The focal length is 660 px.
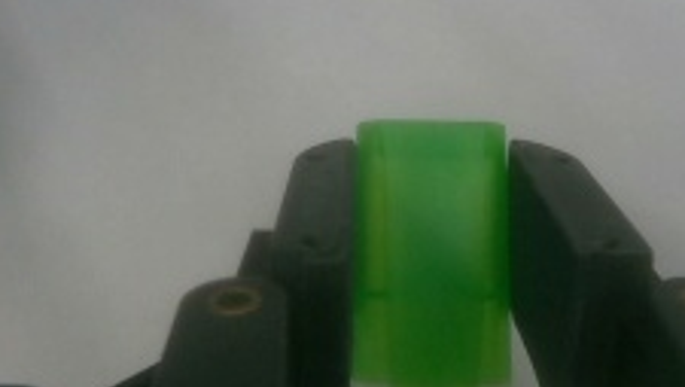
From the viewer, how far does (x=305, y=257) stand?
0.07m

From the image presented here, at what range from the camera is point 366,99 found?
166 mm

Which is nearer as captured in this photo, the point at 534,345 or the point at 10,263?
the point at 534,345

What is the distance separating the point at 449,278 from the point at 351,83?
0.284ft

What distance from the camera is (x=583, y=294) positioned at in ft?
0.24

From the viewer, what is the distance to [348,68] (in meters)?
0.17

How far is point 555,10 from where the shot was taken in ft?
0.55

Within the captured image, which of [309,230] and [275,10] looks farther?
[275,10]

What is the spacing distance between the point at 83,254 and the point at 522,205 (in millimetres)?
111

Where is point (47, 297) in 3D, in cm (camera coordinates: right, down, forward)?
(-6.8, 2.4, 15.6)

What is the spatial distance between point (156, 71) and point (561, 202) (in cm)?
12.7

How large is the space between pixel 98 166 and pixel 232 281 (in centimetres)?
10.8

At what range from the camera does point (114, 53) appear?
0.18 meters

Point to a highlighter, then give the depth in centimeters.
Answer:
[427,287], 9.2 centimeters

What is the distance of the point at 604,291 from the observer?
0.07 m

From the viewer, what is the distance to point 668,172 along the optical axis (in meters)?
0.15

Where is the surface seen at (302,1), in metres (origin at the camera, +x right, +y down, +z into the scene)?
(-0.011, -0.053, 0.180)

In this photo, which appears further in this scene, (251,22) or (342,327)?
(251,22)
